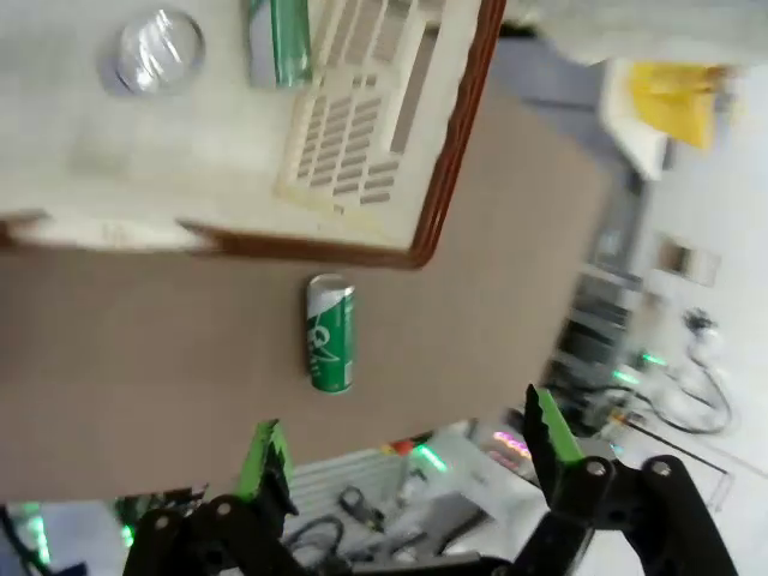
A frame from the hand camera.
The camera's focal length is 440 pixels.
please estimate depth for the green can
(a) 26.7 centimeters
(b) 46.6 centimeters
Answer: (b) 46.6 centimeters
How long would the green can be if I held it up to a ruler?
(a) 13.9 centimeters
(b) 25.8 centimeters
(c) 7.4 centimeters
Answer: (a) 13.9 centimeters
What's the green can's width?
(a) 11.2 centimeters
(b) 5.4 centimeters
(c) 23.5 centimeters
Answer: (b) 5.4 centimeters
